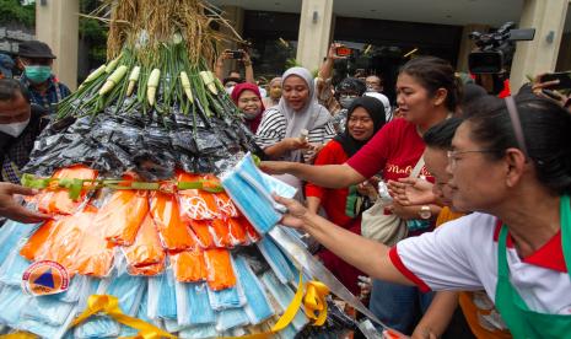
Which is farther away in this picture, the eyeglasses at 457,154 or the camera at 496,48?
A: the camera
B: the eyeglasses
A
